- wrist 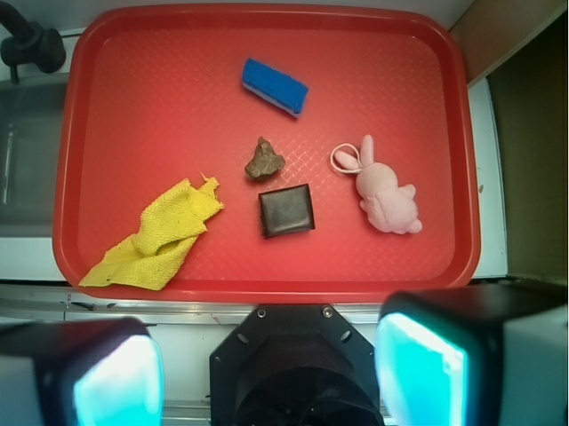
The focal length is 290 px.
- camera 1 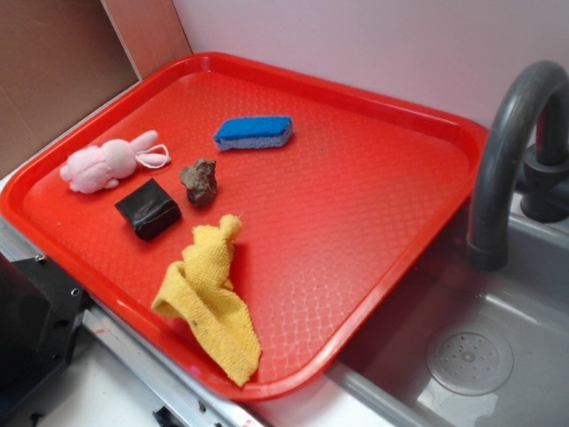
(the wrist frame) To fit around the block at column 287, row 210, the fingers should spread 0.048 m.
